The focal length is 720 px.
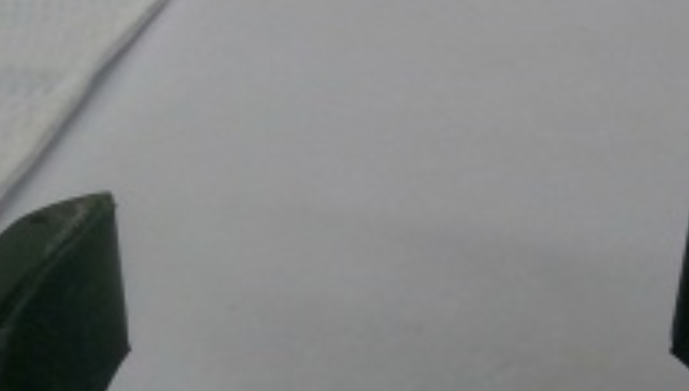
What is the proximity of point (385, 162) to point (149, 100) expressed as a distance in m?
0.085

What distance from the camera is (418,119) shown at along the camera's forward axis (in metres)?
0.208

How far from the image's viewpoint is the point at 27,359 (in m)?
0.072

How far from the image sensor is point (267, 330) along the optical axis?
0.545 ft

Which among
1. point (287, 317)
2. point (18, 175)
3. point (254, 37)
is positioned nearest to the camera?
point (287, 317)

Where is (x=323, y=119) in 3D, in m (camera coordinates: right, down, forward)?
(-0.006, -0.022, 0.214)

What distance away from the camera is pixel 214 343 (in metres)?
0.166

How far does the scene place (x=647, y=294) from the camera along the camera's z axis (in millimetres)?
158

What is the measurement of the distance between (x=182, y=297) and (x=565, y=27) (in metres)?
0.146

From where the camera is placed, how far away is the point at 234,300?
0.173 metres

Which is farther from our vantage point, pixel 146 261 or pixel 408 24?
pixel 408 24

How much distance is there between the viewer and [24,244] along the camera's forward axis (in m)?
0.082

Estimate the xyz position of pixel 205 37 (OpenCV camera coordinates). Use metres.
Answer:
(-0.049, -0.055, 0.253)

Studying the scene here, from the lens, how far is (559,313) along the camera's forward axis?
0.519ft

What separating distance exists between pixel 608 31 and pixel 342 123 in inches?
3.55

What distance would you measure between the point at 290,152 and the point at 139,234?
1.88 inches

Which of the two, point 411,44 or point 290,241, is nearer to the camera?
point 290,241

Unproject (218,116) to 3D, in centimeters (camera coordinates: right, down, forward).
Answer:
(-3.9, -2.4, 22.3)

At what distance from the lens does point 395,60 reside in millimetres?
229

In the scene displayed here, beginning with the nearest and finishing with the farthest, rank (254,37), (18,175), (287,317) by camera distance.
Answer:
1. (287,317)
2. (18,175)
3. (254,37)

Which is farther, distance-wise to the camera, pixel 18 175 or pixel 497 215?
pixel 18 175

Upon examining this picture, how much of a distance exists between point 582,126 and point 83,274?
5.92 inches

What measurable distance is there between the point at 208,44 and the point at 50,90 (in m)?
0.054
